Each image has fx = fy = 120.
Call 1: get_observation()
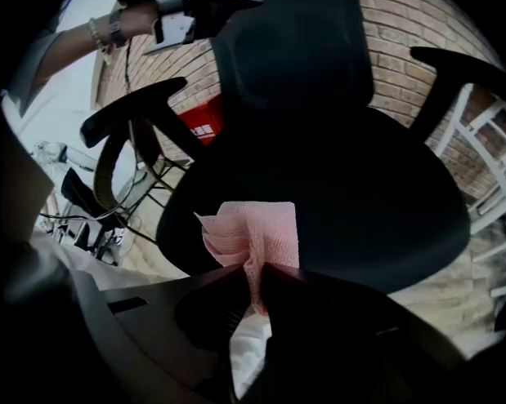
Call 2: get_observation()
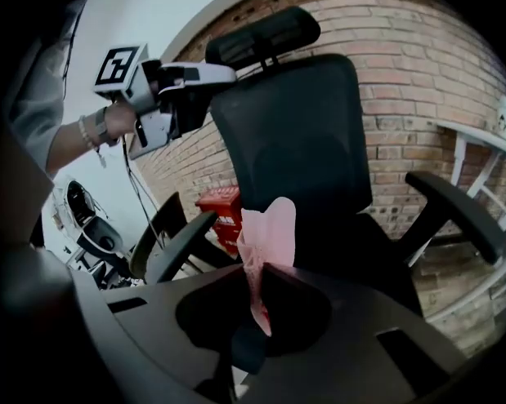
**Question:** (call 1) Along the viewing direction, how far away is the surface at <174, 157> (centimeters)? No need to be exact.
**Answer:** About 123 cm

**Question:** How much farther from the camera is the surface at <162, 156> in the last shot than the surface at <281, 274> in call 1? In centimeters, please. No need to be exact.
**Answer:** 105 cm

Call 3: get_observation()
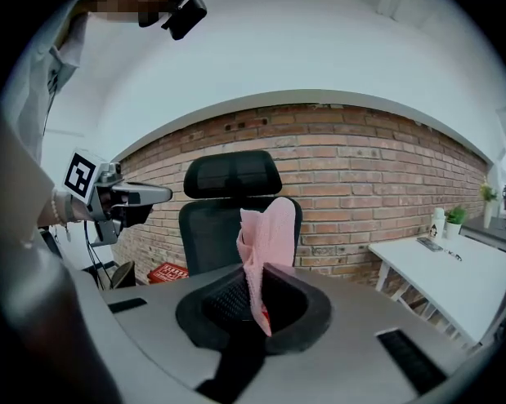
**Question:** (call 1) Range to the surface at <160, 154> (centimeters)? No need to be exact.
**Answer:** About 60 cm

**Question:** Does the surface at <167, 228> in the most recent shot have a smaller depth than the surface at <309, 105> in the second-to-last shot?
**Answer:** No

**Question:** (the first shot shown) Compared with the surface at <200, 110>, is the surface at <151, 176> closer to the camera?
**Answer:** No

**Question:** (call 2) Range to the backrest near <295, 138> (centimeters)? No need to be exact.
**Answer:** About 38 cm

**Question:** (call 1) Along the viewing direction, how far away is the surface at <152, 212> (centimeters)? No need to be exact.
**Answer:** About 99 cm

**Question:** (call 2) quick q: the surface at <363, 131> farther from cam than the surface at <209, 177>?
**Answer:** No

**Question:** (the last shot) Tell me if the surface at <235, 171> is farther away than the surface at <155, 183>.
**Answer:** No

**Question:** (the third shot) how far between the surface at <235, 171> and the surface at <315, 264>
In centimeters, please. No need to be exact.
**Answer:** About 63 cm

